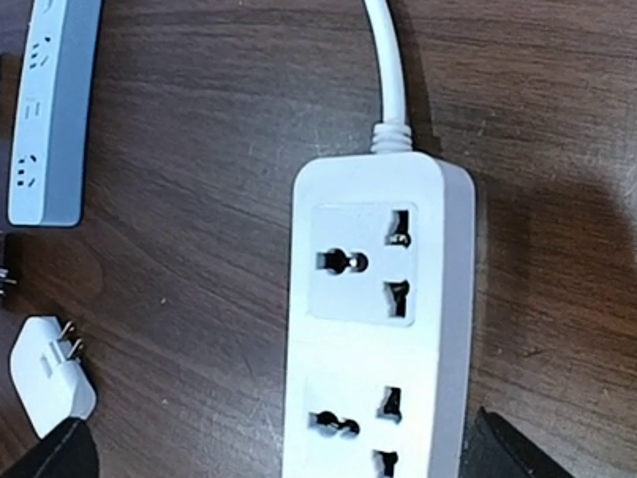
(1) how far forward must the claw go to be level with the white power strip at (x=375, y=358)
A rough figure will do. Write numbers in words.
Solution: four centimetres
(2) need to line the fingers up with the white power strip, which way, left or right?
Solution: right
